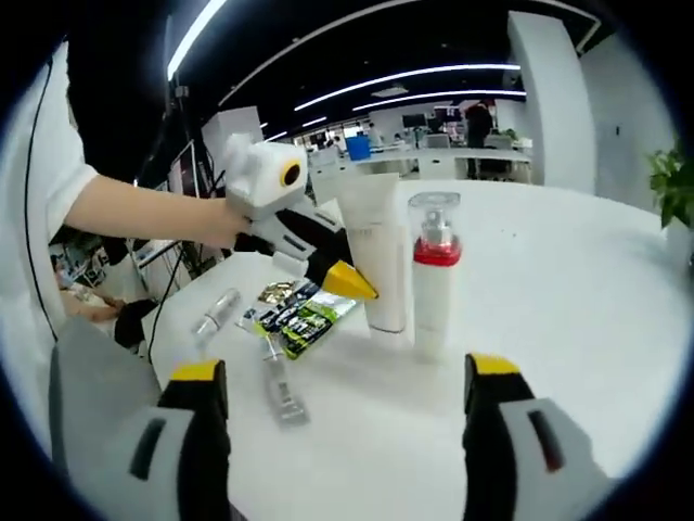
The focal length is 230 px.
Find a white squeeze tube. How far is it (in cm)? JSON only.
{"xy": [364, 198], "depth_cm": 17.2}
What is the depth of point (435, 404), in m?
0.17
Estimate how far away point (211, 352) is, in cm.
28.5
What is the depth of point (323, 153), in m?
2.94
